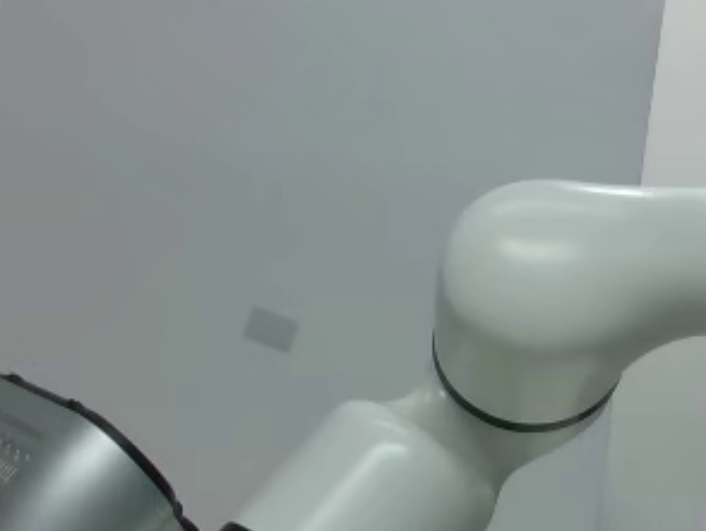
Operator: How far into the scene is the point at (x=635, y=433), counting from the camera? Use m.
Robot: 2.534 m
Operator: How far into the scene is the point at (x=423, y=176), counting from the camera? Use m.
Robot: 0.882 m
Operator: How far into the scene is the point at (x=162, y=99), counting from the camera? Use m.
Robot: 0.900 m
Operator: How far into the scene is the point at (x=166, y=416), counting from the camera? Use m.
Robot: 0.891 m
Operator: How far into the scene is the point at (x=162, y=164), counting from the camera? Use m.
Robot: 0.898 m
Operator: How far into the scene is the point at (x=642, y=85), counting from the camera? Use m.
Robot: 0.874 m
